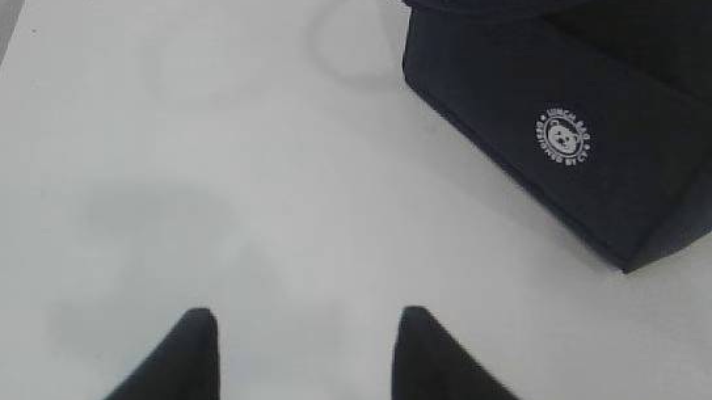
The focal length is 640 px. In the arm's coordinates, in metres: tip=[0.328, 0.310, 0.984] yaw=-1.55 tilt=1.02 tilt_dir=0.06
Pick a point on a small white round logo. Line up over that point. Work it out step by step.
Small white round logo: pixel (567, 138)
Spot straight below the gripper: below the image
Error right in the image ≈ 0.136 m
Error up in the image ≈ 0.192 m
Image right, in the arm's axes = (cos(yaw), sin(yaw)) = (cos(-1.55), sin(-1.55)) = (0.021, -1.000)
Image up, in the arm's axes = (-sin(yaw), cos(yaw)) = (1.000, 0.021)
Move = error right * image right + error up * image up = 0.136 * (0.021, -1.000) + 0.192 * (1.000, 0.021) = (0.195, -0.132) m
New position = tip + move = (0.328, 0.310) + (0.195, -0.132) = (0.523, 0.178) m
Distance to move = sqrt(0.195^2 + (-0.132)^2) = 0.235 m
Lined up to begin with (within 0.02 m)? 0.235 >= 0.02, so no
